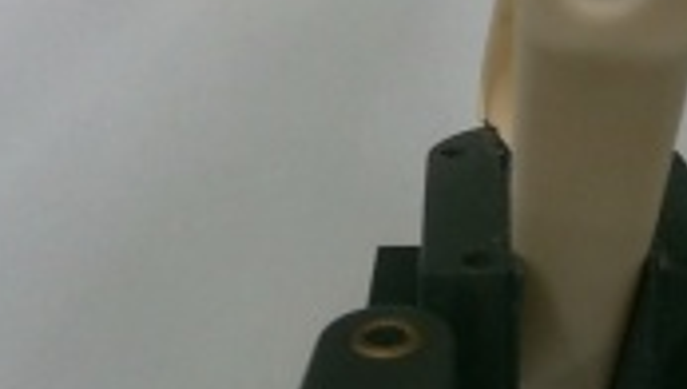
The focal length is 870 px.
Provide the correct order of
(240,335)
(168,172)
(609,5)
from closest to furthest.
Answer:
1. (609,5)
2. (240,335)
3. (168,172)

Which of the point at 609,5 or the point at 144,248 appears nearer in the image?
the point at 609,5

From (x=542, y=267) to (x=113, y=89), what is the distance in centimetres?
18.0

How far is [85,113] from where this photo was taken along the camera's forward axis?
235 millimetres

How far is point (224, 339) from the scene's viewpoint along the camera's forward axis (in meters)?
0.195

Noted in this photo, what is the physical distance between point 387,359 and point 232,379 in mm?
124

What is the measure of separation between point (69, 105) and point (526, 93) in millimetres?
189

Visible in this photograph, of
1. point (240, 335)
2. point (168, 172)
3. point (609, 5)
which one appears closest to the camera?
point (609, 5)

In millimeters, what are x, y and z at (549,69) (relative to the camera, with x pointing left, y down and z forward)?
(-16, -10, 65)

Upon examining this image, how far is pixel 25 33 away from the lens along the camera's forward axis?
253mm

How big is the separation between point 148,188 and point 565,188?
0.160m

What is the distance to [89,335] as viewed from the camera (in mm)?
201

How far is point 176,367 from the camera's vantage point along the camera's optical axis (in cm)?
19.3

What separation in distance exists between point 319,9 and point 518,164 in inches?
6.98

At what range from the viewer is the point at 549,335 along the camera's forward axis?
0.086 metres

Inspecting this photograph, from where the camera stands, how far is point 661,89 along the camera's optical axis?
0.209 feet

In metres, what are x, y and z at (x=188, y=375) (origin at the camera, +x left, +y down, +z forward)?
(0.032, 0.038, 0.192)

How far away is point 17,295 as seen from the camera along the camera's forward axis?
20.9 cm

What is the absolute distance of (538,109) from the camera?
6.8 cm

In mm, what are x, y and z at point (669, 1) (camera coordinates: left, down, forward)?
(-23, -14, 59)

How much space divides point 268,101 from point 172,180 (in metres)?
0.031

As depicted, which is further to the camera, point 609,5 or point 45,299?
point 45,299
